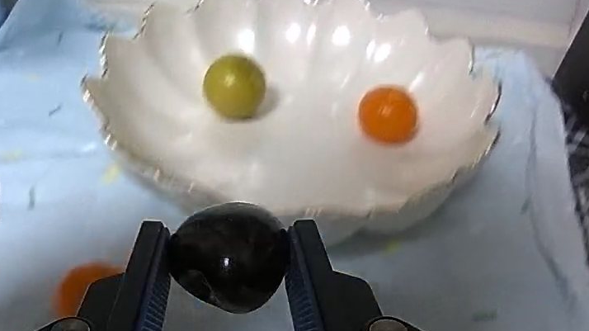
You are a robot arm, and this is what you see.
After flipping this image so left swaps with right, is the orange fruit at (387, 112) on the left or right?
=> left
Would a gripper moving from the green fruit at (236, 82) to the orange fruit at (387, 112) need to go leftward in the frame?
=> no
